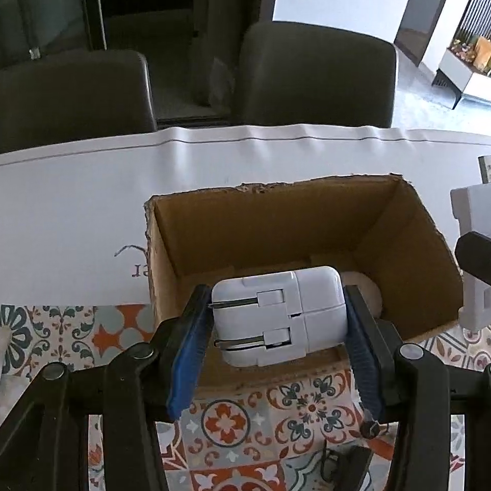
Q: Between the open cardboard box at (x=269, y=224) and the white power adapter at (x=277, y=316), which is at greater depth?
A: open cardboard box
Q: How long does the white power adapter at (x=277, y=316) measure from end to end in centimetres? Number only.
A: 4.5
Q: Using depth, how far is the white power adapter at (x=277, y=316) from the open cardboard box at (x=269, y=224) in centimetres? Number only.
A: 19.5
